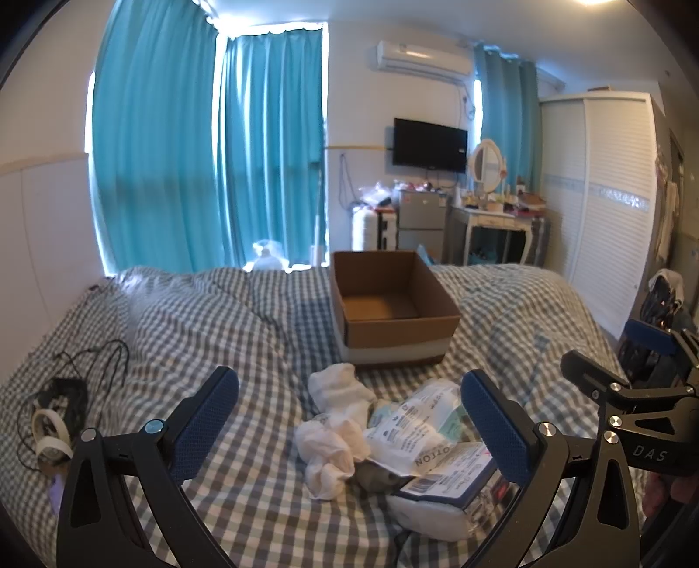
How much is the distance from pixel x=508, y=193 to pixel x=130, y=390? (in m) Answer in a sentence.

Between pixel x=508, y=193 and pixel x=130, y=390, the distance is 2.89 metres.

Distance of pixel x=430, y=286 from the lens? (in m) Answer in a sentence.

The camera is separated from pixel x=430, y=286 by 0.50 metres.

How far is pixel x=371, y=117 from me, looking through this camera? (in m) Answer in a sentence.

The distance between the camera and pixel x=371, y=117 comes out to 1.90 metres.

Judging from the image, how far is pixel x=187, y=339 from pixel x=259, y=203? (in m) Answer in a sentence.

The Euclidean distance from pixel x=187, y=339 to pixel x=259, y=203 measures 2.05 metres.

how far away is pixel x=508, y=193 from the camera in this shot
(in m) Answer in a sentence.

Seen from the camera, pixel x=508, y=193 lies at a depth of 2.16 metres.

